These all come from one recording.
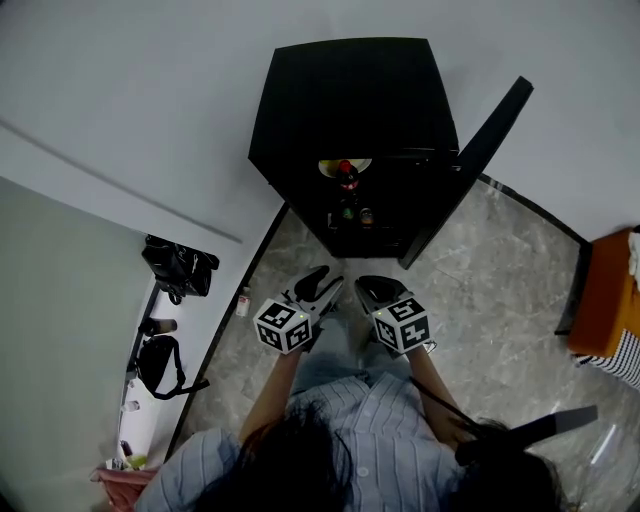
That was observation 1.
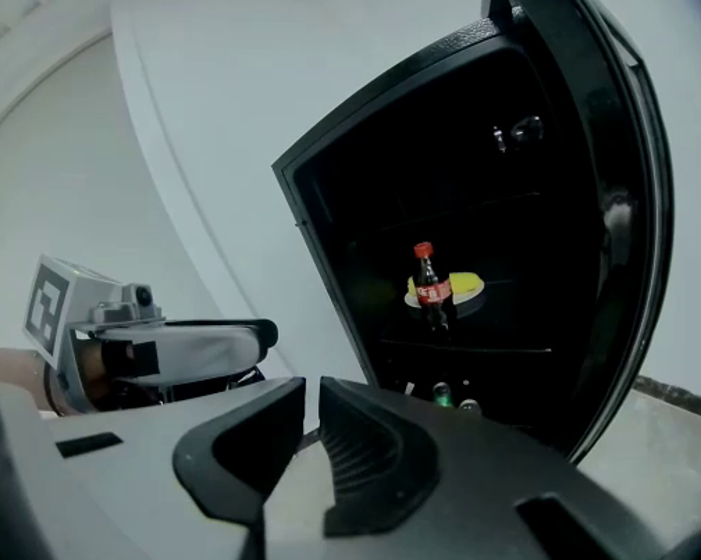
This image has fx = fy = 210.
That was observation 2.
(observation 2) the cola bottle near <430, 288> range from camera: 33.9 cm
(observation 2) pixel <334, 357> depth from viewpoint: 85.3 cm
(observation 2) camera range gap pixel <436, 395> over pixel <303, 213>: 25.5 cm
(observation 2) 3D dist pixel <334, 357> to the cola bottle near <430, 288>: 63.3 cm
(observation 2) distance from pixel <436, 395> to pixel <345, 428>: 62.0 cm
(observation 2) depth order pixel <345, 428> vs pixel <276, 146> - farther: pixel <276, 146>
